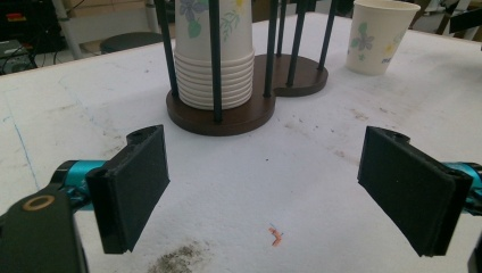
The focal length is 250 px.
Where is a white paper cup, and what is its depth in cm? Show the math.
Pixel: (382, 16)
Opposite edges: (350, 32), (400, 40)
Size in the image = √((400 − 350)² + (40 − 32)²) = 51 px
True size ≈ 5.9 cm
Depth = focal length × true size ÷ size in the image = 250 × 5.9 ÷ 51 = 28.9 cm
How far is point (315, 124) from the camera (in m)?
0.227
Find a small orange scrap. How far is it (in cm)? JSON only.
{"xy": [275, 232], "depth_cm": 13.8}
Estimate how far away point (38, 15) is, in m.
1.792
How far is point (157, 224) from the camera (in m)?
0.141
